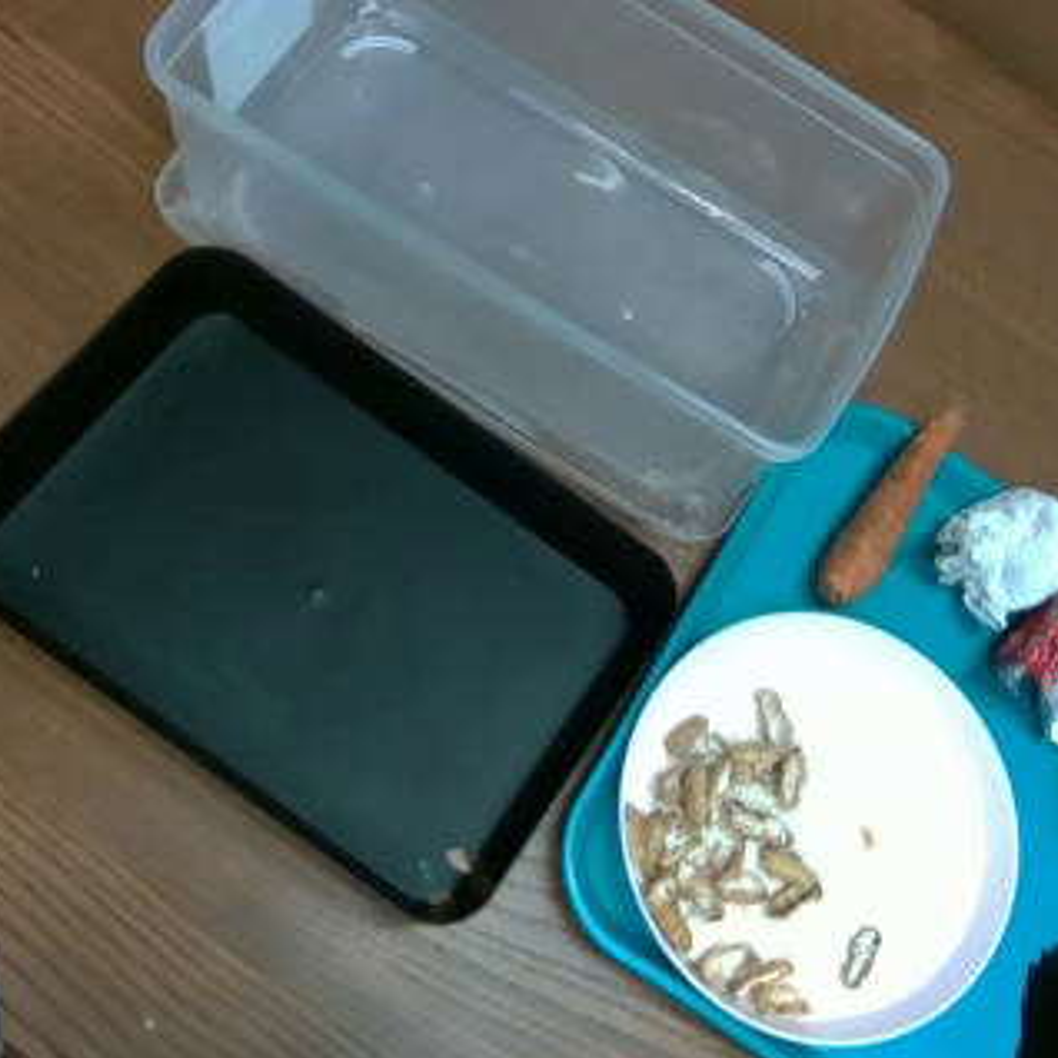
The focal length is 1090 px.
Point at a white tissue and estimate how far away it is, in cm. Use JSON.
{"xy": [1023, 537], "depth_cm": 51.2}
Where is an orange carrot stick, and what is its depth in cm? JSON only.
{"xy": [860, 560], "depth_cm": 50.6}
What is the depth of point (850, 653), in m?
0.501
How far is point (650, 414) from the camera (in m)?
0.452
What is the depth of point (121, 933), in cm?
42.3
